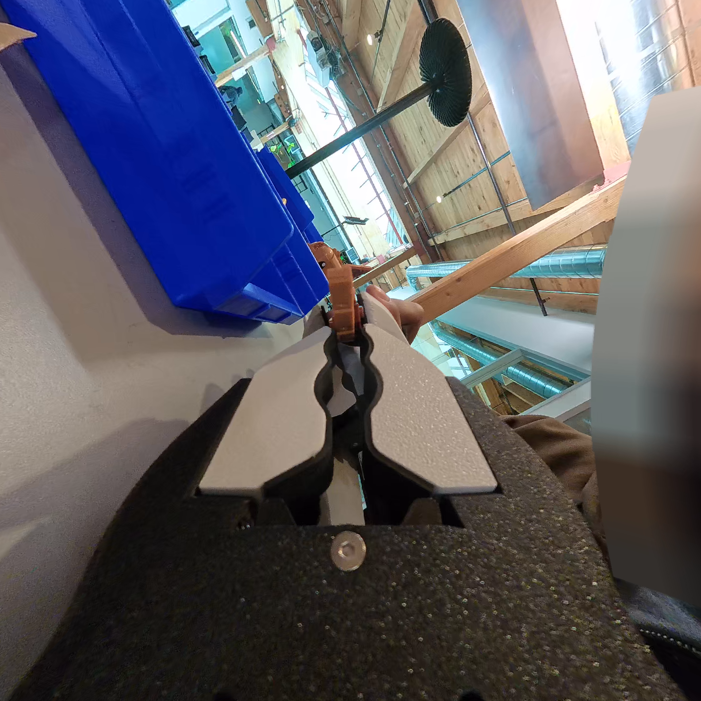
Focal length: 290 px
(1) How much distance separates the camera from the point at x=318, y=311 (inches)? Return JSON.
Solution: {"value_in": 5.9}
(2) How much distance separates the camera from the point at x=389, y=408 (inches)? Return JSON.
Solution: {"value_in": 3.3}
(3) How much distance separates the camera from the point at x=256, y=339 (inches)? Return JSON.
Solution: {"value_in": 13.2}
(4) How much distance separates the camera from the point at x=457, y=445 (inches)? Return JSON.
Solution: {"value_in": 2.9}
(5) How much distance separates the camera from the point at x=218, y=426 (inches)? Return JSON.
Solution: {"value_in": 3.1}
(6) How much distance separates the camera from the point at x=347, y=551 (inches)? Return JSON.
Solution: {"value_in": 2.1}
